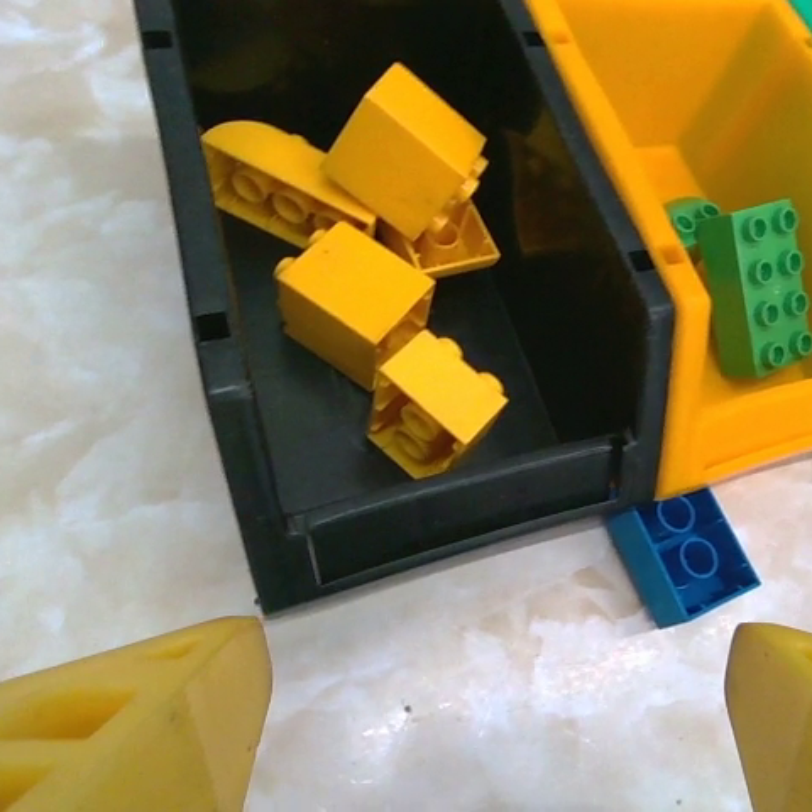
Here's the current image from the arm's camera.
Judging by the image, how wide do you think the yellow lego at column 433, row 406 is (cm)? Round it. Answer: 3
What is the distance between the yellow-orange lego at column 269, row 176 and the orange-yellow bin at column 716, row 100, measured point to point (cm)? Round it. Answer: 20
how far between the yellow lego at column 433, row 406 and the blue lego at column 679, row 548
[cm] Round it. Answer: 9
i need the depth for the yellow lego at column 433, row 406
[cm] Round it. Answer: 18
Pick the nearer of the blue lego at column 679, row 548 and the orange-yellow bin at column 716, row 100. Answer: blue lego
